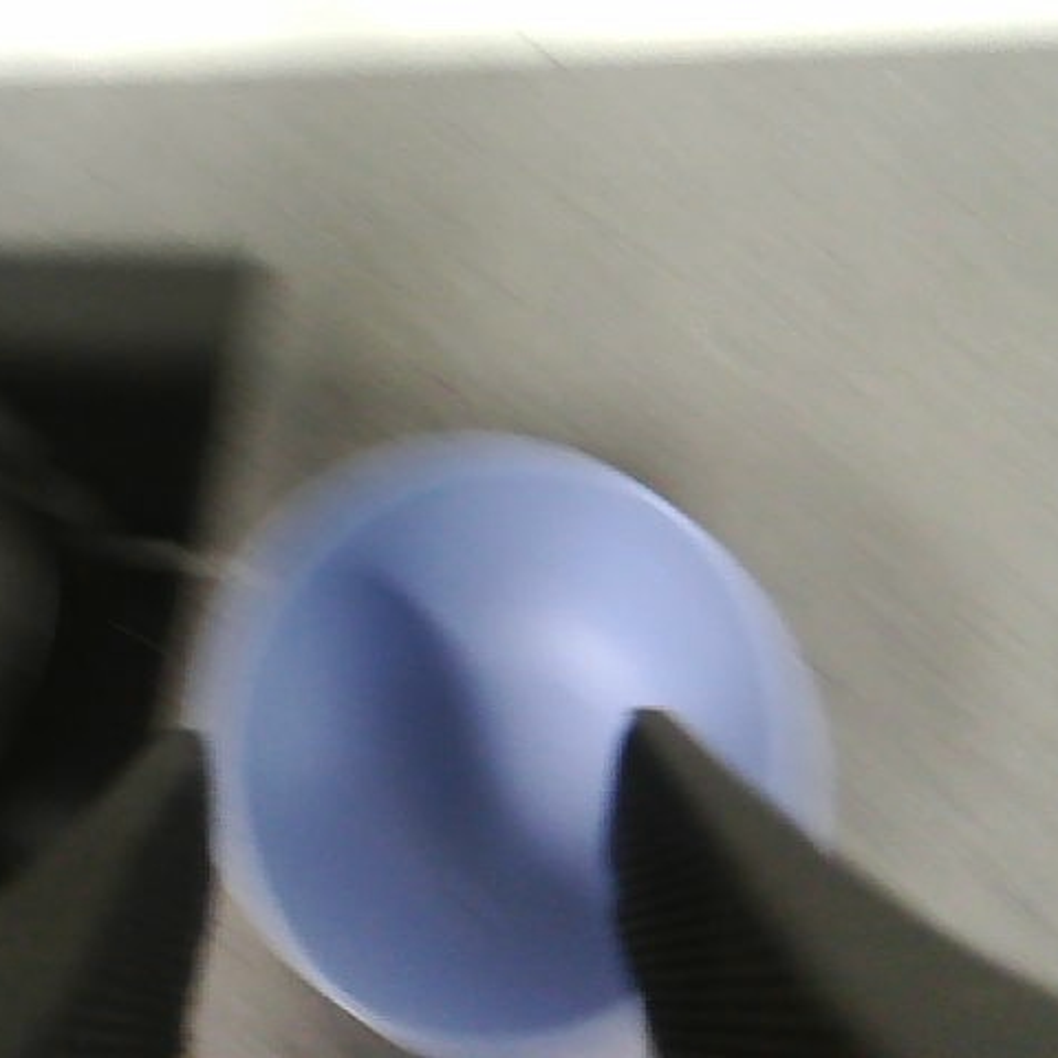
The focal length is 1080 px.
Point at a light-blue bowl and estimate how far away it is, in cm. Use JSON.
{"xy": [435, 649], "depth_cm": 32.6}
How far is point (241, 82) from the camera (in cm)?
50.1
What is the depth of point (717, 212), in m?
0.417
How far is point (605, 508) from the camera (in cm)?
29.5
